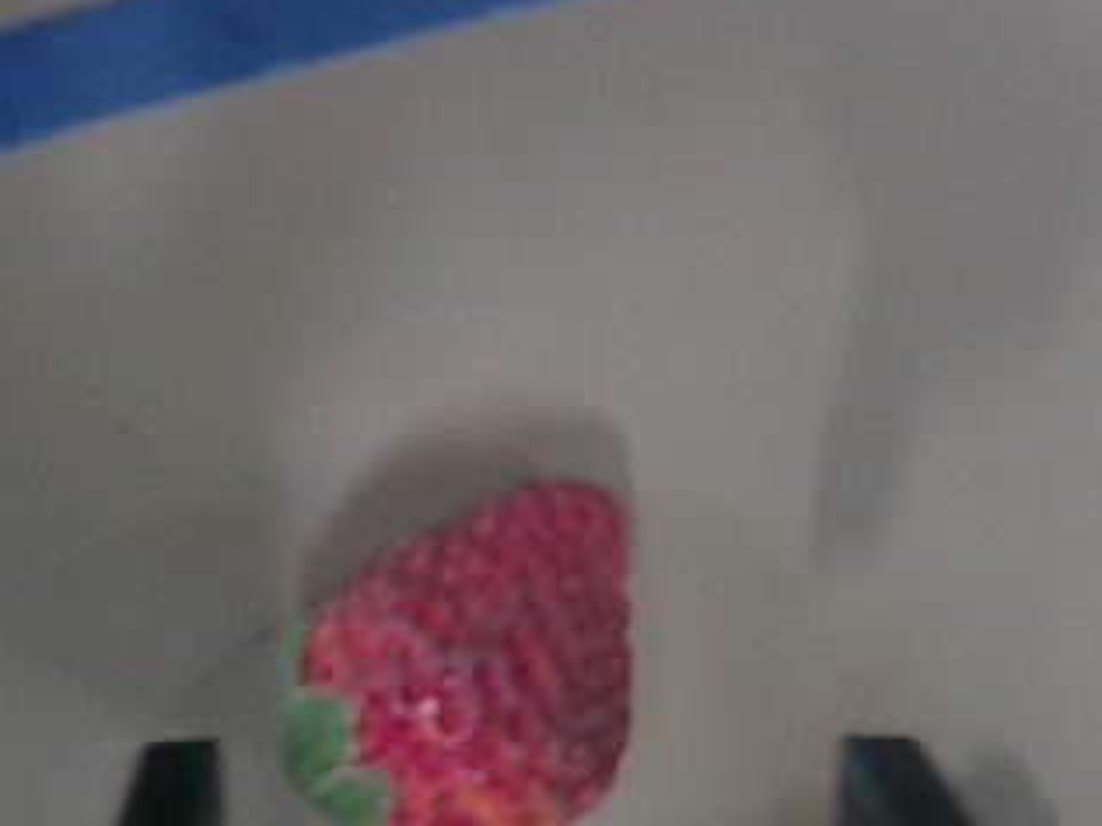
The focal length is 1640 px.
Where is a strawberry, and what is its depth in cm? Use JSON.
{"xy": [453, 722], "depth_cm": 14.3}
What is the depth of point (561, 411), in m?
0.159
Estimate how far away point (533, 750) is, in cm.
14.4
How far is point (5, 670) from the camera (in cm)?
16.1
